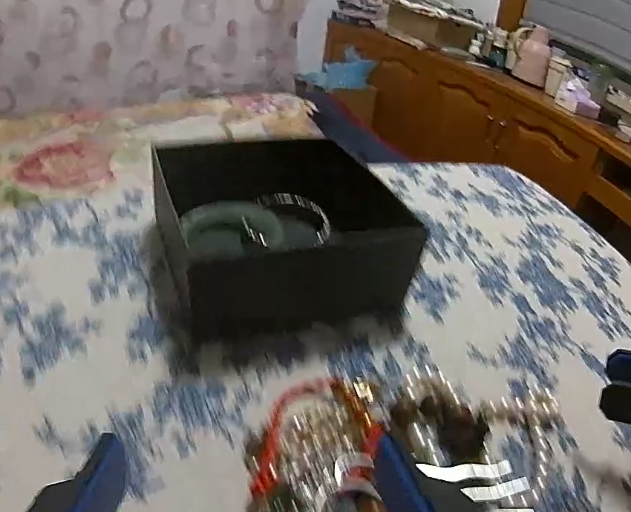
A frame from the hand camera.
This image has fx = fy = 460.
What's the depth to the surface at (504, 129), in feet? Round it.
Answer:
5
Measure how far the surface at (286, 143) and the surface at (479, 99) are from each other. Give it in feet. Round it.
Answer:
5
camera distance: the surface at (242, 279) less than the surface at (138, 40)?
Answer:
yes
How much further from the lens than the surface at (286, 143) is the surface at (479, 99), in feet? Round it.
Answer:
4
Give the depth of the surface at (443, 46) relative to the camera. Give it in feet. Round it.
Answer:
6
